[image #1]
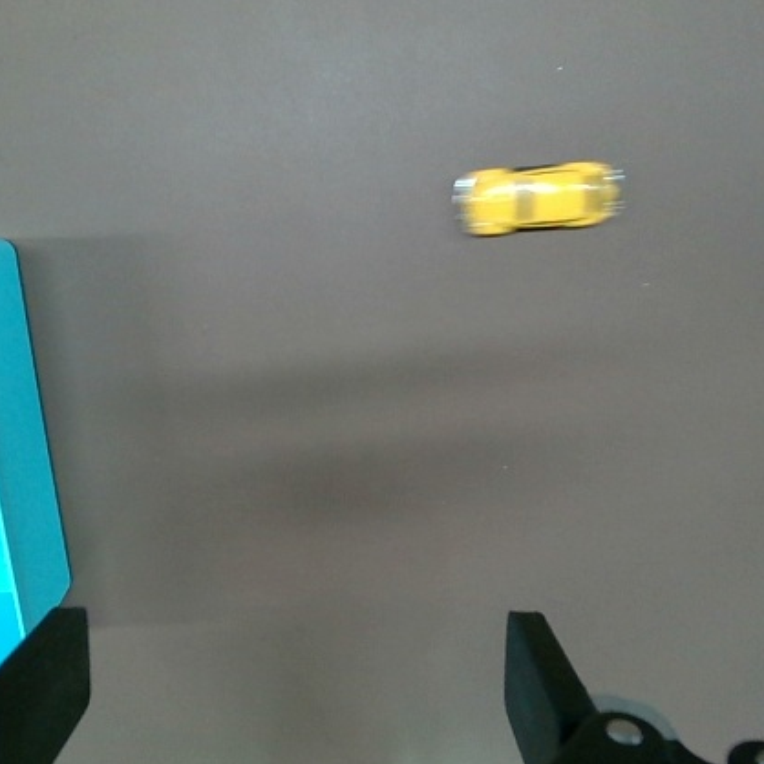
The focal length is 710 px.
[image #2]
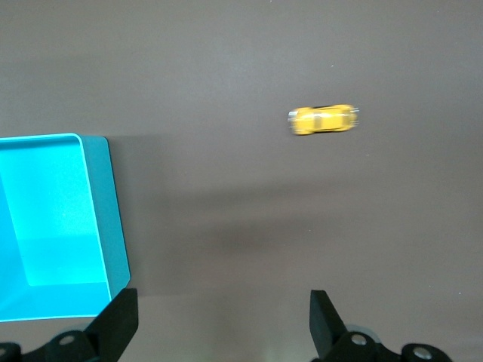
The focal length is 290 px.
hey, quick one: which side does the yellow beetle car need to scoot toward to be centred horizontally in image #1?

left

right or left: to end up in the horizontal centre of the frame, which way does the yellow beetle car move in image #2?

left

